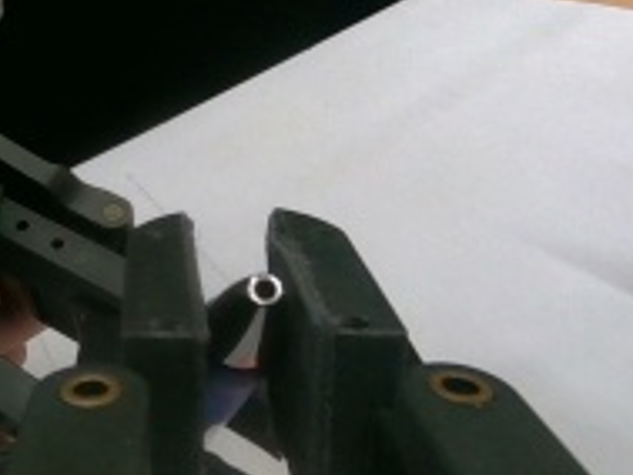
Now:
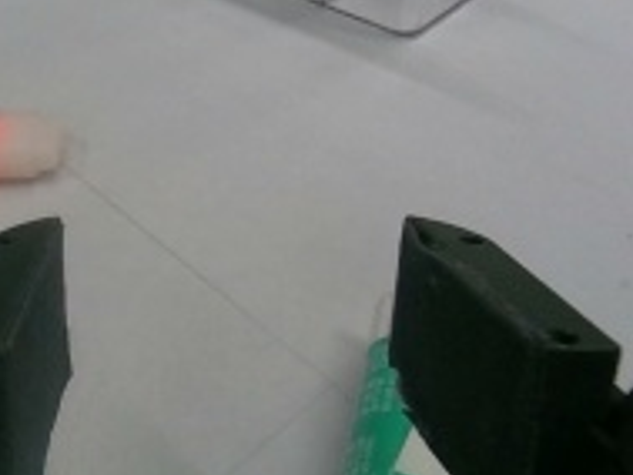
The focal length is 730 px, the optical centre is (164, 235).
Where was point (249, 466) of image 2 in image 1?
out of view
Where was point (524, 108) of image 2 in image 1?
out of view
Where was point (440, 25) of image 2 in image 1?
out of view
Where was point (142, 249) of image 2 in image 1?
out of view
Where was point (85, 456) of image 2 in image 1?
out of view
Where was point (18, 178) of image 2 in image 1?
out of view
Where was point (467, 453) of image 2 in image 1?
on the gripper
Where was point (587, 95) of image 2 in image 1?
out of view
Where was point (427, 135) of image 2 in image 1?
out of view
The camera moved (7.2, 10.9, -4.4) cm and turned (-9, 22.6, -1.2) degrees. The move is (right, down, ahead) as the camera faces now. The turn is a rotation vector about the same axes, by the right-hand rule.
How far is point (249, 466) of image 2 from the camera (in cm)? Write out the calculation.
In image 1: out of view, so can't triangulate
Depth ≈ 16.3 cm
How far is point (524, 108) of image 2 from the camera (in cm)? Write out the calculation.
In image 1: out of view, so can't triangulate
Depth ≈ 24.4 cm
